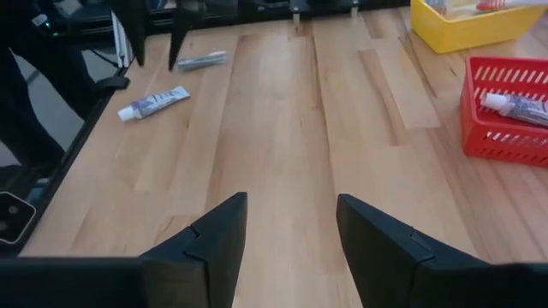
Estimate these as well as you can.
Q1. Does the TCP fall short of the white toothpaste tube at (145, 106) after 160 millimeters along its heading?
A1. yes

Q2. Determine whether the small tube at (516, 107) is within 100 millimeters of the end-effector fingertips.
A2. no

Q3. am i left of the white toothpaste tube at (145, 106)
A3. no

